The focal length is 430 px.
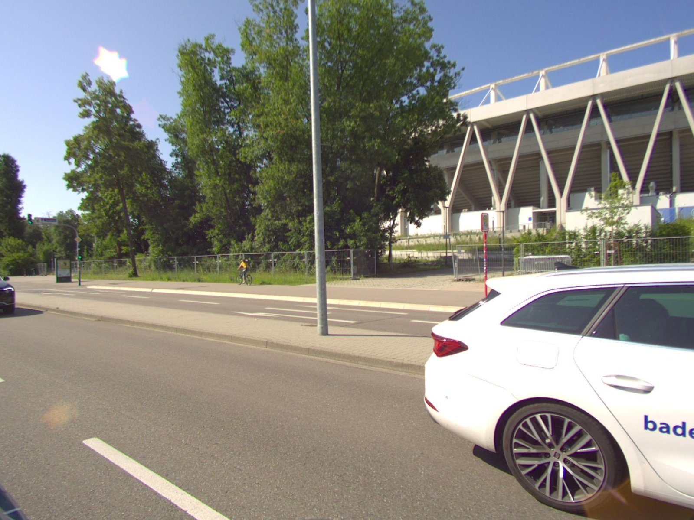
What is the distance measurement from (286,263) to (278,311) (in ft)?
66.7

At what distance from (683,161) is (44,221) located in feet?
260

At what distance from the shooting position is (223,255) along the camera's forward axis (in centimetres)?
3888

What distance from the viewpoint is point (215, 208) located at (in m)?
38.2

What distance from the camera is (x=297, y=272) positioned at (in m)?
34.5

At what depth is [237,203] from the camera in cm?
3931

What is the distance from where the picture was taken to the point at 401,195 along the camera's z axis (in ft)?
143

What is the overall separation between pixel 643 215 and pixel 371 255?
1805cm

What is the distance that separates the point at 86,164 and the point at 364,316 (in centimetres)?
3988

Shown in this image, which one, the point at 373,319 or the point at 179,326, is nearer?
the point at 179,326

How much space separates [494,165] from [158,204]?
2127 inches

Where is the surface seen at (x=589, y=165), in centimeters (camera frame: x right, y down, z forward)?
(3755, -1433, 6980)

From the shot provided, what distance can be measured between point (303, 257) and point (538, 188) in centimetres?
5945

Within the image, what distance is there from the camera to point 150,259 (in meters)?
50.1

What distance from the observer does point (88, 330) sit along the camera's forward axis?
9925mm

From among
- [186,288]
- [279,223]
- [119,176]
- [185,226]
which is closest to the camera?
[186,288]

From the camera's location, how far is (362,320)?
39.8 ft

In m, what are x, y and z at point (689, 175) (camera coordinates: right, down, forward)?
(49.79, -12.05, 66.53)

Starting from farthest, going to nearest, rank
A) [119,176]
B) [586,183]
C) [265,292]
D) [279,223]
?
[586,183] → [119,176] → [279,223] → [265,292]

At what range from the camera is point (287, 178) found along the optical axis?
31.6m

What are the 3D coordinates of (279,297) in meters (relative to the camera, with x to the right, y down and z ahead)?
(-3.14, 1.67, 19.77)

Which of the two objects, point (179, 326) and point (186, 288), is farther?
point (186, 288)
